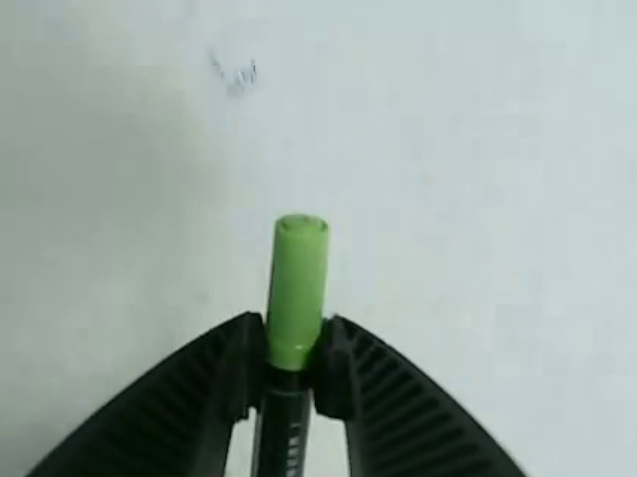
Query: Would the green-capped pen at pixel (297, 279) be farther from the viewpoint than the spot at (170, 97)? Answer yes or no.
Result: no
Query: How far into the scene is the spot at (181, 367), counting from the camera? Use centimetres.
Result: Depth: 11.3 cm.
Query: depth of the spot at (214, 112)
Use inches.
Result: That's 7.5 in.
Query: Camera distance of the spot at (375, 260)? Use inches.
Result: 7.6 in or so.
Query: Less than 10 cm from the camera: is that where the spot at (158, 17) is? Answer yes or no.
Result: no
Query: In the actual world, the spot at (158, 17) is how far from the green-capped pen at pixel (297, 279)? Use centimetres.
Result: approx 10.1 cm
